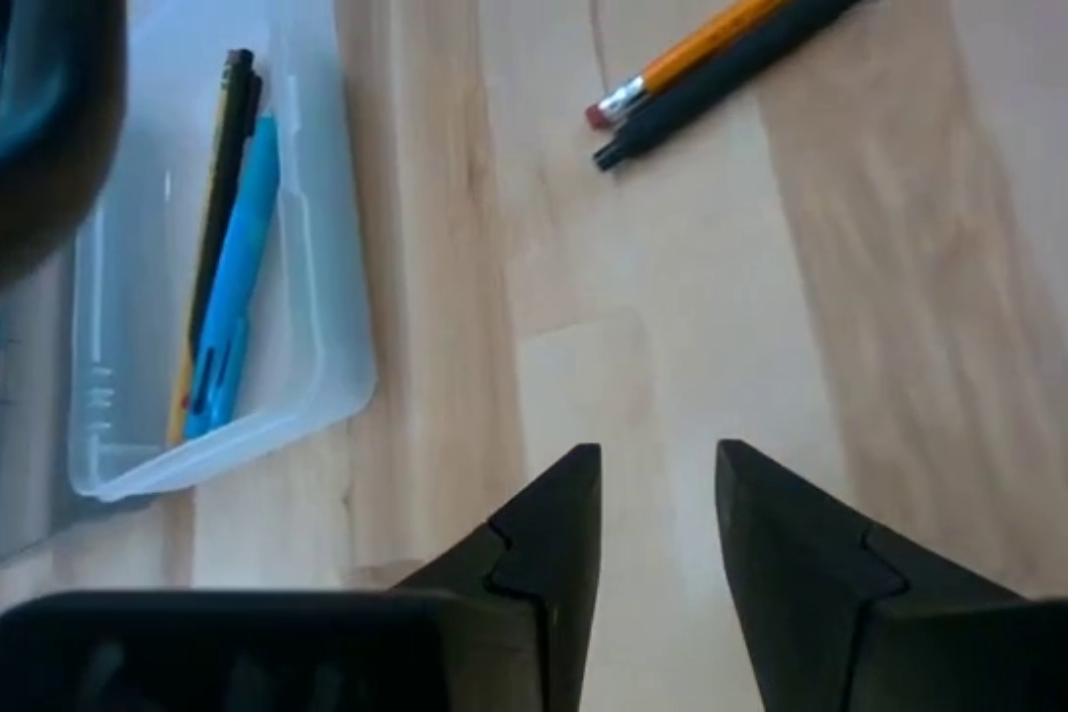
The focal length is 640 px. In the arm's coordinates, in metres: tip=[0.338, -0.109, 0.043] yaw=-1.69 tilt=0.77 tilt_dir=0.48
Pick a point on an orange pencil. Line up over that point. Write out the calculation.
Orange pencil: pixel (602, 117)
Going straight down, the gripper lands at: (751, 492)
Offset right in the image ≈ -0.033 m
Offset up in the image ≈ 0.108 m
Image right, in the arm's axes = (cos(yaw), sin(yaw)) = (cos(-1.69), sin(-1.69)) = (-0.119, -0.993)
Image up, in the arm's axes = (-sin(yaw), cos(yaw)) = (0.993, -0.119)
Move = offset right × image right + offset up × image up = -0.033 × (-0.119, -0.993) + 0.108 × (0.993, -0.119) = (0.111, 0.020) m
New position = tip + move = (0.338, -0.109) + (0.111, 0.020) = (0.449, -0.089) m
Distance to move = √(0.111² + 0.020²) = 0.113 m
Lined up before moving (within 0.02 m)? 0.113 ≥ 0.02, so no
